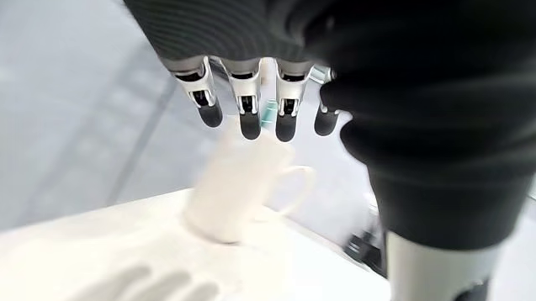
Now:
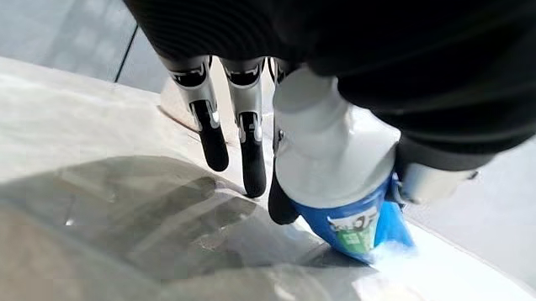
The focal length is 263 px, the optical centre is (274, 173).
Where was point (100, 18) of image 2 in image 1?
[121, 108]
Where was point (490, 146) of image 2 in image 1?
on the gripper
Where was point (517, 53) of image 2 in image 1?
on the gripper
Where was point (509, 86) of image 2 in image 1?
on the gripper
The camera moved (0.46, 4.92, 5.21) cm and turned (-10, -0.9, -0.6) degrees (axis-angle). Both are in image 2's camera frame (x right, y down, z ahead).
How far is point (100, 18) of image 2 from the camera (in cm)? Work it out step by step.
In image 1: (121, 108)
Lens distortion: small
Without the rotation = (121, 108) rotated by (10, 0.9, 0.6) degrees = (118, 56)
Parallax in y = 56 - 18 = 38 px
Pixels from centre = 56 - 173 = -117 px
Depth = (focal length · move down - pixels from centre · move ahead) / parallax = (263 · 4.92 - (-117) · 5.21) / 38 = (1293.96 - (-609.57)) / 38 = 1903.53 / 38 = 50.1 cm
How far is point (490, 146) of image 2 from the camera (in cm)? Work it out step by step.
In image 1: it moves with the camera, so can't triangulate
Depth by eye ≈ 7.2 cm
